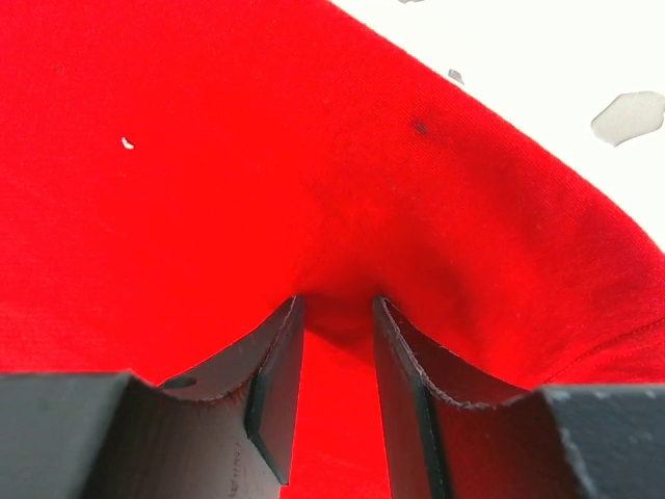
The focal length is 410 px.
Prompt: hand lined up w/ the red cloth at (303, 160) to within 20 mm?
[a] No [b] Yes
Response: [a] No

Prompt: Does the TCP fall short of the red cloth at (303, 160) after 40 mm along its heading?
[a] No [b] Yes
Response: [a] No

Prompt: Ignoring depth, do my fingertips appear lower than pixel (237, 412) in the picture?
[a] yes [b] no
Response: [b] no

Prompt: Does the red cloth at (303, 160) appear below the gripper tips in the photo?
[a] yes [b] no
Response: [b] no

